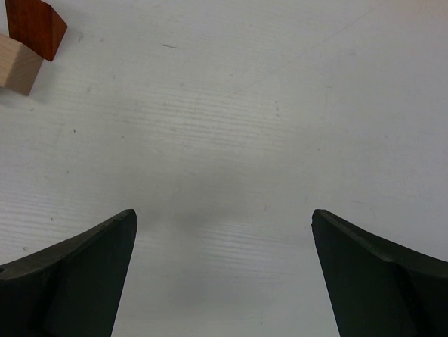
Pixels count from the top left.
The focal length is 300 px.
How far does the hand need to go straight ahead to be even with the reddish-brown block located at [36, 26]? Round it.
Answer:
11 centimetres
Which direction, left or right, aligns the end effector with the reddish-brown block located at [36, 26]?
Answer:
left
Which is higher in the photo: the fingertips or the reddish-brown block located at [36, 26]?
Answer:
the reddish-brown block located at [36, 26]
